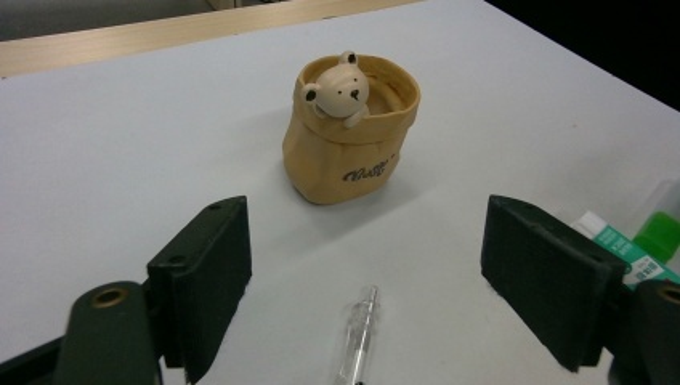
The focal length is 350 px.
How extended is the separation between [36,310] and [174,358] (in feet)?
0.541

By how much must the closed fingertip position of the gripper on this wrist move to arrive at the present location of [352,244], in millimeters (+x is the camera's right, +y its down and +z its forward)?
(-2, 27, 118)

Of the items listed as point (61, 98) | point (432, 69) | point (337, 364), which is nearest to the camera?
point (337, 364)

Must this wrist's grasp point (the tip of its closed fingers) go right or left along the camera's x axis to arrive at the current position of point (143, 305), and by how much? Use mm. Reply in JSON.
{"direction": "left", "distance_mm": 45}

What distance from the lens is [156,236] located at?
0.700 feet

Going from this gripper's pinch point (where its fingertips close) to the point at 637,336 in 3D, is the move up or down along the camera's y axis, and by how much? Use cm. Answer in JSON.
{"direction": "down", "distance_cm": 1.7}

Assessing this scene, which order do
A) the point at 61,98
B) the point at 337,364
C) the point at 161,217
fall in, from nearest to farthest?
the point at 337,364
the point at 161,217
the point at 61,98

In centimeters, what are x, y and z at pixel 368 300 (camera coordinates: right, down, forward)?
(1.6, 6.3, 20.4)

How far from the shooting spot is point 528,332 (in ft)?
0.694

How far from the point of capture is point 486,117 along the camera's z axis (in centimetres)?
34.6

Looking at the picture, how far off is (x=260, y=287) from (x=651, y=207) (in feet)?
1.093

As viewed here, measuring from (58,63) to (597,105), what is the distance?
0.563 metres

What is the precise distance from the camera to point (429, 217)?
257mm

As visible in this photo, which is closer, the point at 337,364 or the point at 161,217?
the point at 337,364

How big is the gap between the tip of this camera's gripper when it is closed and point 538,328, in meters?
0.055

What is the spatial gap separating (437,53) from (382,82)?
210 millimetres

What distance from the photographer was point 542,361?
202mm

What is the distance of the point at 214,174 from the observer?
25.0cm

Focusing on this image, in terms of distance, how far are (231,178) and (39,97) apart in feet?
0.565

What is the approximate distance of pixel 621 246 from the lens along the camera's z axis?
0.234 m

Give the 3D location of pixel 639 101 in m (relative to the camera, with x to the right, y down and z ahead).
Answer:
(0.354, -0.108, 0.409)

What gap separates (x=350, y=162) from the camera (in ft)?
0.709

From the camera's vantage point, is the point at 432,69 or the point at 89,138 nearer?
the point at 89,138

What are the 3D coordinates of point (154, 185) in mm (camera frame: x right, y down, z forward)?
(-126, -5, 236)

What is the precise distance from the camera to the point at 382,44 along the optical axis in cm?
40.9

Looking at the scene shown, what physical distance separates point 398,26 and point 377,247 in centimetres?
33.2

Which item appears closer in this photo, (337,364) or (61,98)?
(337,364)
